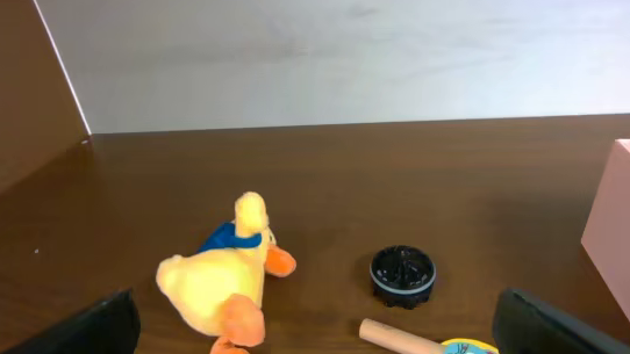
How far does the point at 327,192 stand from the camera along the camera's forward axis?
458 millimetres

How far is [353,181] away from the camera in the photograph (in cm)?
47.2

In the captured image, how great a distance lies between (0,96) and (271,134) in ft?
1.311

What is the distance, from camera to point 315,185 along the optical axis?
1.556 ft

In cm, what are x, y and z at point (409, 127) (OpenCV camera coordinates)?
(14.9, -7.8, 59.0)

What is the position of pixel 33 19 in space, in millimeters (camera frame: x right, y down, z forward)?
(-460, -258, 613)

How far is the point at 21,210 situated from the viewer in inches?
19.74

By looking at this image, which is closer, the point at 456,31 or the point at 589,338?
the point at 589,338

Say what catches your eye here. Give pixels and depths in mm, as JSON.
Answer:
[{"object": "pale wall", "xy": [351, 36], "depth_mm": 557}, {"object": "yellow plush duck", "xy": [224, 286], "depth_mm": 269}, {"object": "wooden-handled yellow-and-blue rattle", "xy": [439, 353], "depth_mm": 244}, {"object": "black round cap", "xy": [402, 274], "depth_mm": 302}]

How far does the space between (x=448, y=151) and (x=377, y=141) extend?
10.4 centimetres

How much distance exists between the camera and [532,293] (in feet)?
0.975

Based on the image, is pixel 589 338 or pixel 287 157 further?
pixel 287 157

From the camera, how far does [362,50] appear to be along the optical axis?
566 millimetres

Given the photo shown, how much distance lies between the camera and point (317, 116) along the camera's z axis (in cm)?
63.0

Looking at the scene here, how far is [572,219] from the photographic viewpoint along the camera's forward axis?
36.5 cm

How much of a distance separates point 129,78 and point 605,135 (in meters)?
0.735

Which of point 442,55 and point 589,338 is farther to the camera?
point 442,55

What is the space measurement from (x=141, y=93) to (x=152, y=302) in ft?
1.463
